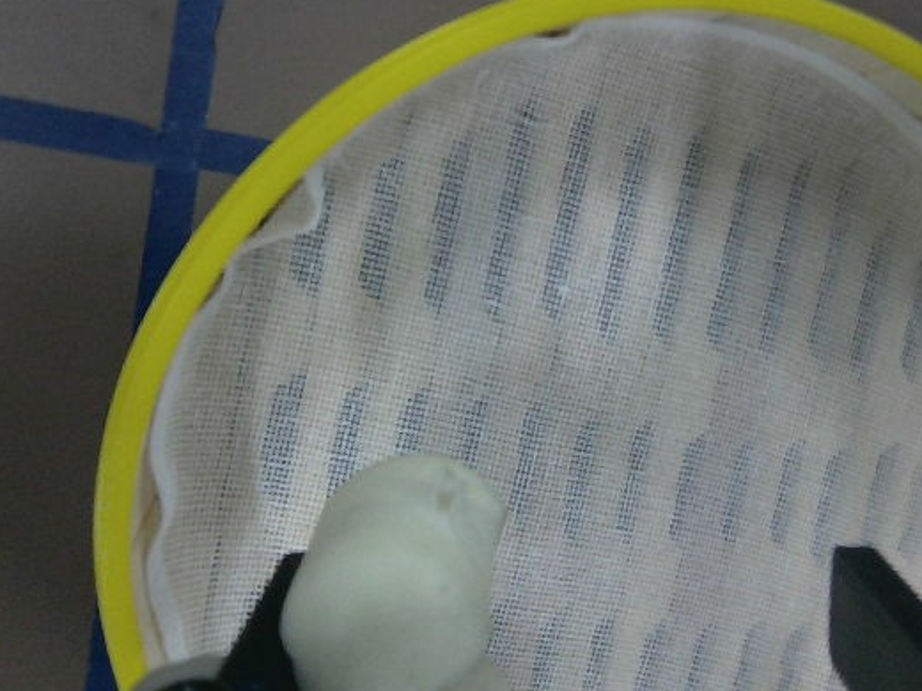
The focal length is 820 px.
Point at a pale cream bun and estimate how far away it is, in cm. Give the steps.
Pixel: (396, 573)
Edge pixels: (295, 575), (493, 575)
Span in pixels = 493 - 295 = 198 px
Actual span: about 3.2 cm
Distance = focal length * actual span / span in pixels = 820 * 3.2 / 198 = 13.3 cm
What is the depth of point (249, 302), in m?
0.176
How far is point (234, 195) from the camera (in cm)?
14.6
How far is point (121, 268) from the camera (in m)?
0.199
